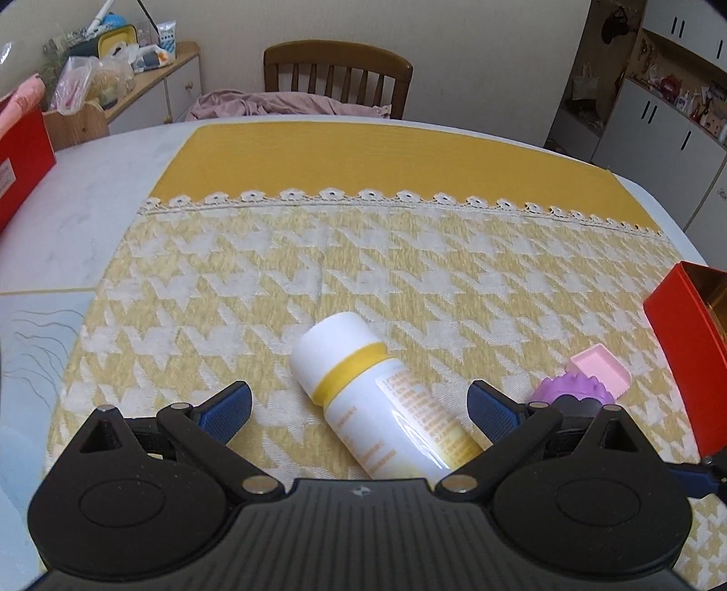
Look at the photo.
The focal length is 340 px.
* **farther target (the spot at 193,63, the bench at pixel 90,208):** the spot at 193,63
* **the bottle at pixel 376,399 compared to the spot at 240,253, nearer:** the bottle at pixel 376,399
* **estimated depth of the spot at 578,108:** 212.7 cm
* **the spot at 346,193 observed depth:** 29.4 cm
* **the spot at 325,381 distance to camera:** 14.5 cm
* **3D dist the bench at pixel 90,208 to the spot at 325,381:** 32.1 cm
